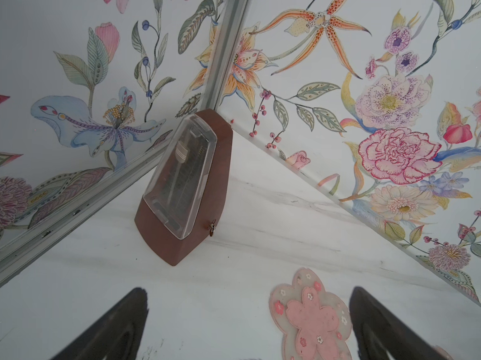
Query: can u tell if the brown metronome at 184,180 is left or right of gripper
Result: left
Query: How far in front of the tool tip does the brown metronome at 184,180 sit along the tool axis, ignoring sideways offset (cm)? Number only.
Result: 14
